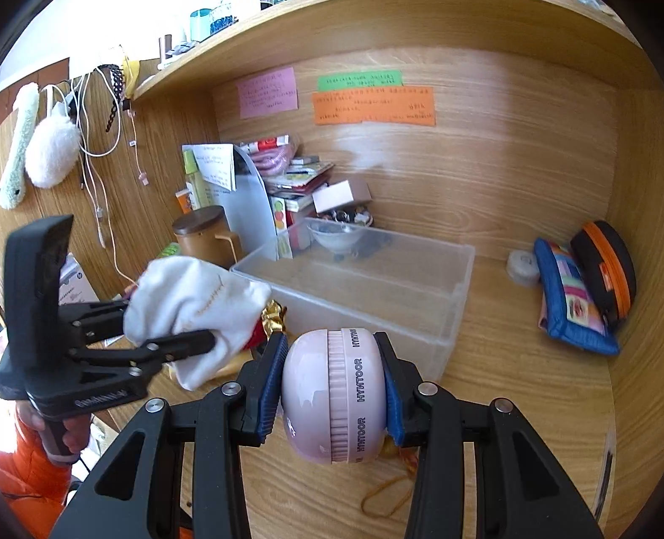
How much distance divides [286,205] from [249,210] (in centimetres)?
7.0

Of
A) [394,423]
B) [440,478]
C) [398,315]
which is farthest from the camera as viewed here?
[398,315]

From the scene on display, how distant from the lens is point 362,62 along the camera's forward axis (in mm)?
309

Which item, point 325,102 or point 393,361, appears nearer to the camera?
point 393,361

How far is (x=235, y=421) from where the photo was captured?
0.07 metres

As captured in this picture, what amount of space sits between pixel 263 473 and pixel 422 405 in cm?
18.1

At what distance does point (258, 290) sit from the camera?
0.21 meters

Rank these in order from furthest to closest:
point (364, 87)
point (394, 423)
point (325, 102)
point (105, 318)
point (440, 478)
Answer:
point (325, 102) → point (364, 87) → point (105, 318) → point (394, 423) → point (440, 478)

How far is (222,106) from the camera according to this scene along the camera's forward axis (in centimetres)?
46.0

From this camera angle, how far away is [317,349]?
9.1 cm

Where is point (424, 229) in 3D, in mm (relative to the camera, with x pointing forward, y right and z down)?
(426, 159, -69)

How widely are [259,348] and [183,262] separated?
120 mm

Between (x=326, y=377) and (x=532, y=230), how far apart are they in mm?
418

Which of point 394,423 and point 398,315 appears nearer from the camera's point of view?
point 394,423

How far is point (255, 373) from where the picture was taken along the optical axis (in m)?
0.09

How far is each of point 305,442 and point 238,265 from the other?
0.26 m

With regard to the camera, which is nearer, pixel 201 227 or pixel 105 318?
pixel 105 318

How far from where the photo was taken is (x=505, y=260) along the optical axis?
0.38m

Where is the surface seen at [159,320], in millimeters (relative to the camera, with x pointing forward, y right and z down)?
(152, -121, 36)

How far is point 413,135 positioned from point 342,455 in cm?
40.7

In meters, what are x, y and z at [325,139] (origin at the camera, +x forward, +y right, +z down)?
(0.420, -0.010, -0.231)

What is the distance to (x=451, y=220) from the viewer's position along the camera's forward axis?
1.292ft

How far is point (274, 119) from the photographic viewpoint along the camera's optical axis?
0.44 m
